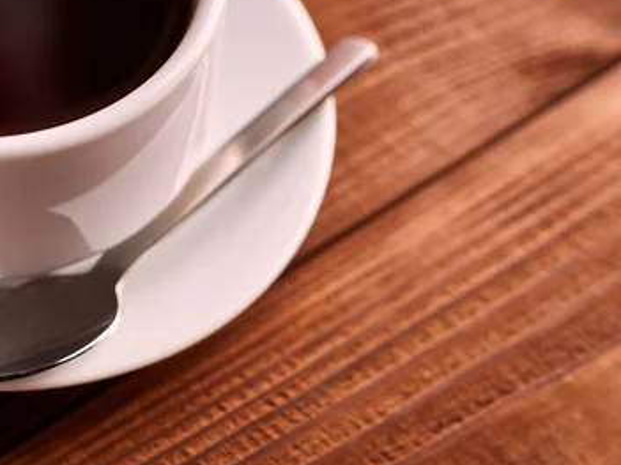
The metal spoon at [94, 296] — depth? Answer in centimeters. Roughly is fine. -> Around 37 cm.
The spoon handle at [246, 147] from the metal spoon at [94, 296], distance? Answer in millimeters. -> Around 50 mm.
